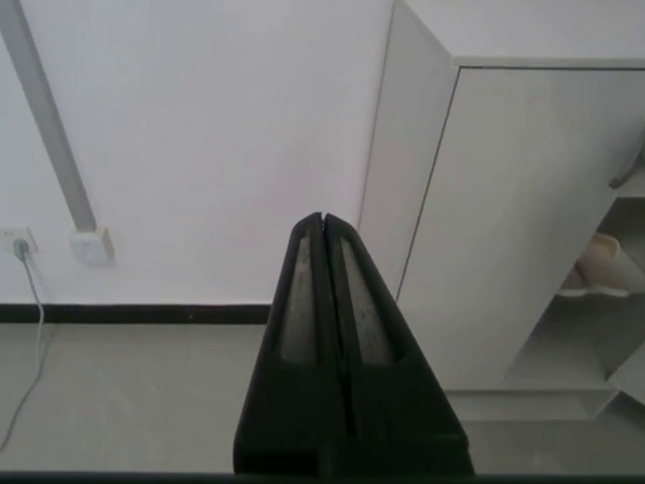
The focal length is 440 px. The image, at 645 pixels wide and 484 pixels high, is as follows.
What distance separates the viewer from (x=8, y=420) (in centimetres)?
81.4

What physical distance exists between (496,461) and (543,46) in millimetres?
744

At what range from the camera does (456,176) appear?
47.8cm

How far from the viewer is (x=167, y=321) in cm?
98.1

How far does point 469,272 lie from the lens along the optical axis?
1.923 feet

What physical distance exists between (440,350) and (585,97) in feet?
1.35

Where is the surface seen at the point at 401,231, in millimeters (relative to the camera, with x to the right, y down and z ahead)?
(98, -13, 573)

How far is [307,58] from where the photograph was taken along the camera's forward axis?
639 mm

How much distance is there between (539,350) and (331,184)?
51.7cm

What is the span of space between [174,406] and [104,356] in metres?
0.20

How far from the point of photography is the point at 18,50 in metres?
0.59

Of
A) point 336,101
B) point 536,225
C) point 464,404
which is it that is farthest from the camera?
point 464,404

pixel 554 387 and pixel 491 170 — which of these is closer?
pixel 491 170

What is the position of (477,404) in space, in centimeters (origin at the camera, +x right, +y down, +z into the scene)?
(31.0, 32.7, 91.4)

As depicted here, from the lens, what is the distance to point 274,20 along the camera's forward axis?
605 mm

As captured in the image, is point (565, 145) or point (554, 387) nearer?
point (565, 145)

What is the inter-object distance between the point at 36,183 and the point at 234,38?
0.44m

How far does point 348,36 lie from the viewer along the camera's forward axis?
0.63 meters

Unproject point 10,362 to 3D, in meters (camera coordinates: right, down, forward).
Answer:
(-0.677, 0.260, 0.897)

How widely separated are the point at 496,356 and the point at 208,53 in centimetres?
65.0

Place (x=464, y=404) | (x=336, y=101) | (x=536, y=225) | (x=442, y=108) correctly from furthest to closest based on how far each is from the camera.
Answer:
(x=464, y=404) > (x=336, y=101) > (x=536, y=225) > (x=442, y=108)

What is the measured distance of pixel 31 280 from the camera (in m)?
0.88

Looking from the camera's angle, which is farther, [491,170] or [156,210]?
[156,210]
